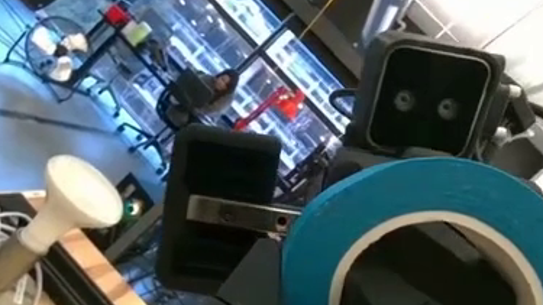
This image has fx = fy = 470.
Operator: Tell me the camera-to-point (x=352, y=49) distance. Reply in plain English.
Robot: 4.41 m from the camera.
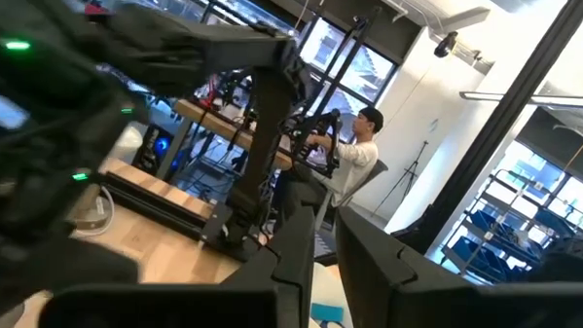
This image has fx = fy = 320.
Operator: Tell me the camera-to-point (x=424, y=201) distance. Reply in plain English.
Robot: 4.00 m from the camera.
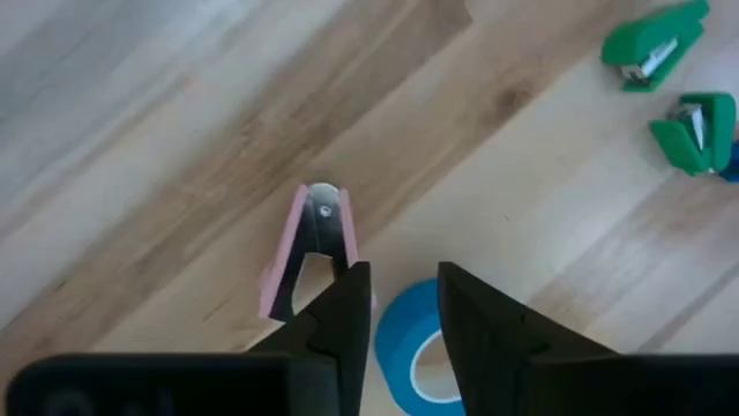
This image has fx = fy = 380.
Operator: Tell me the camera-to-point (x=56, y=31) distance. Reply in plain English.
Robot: 0.12 m from the camera.
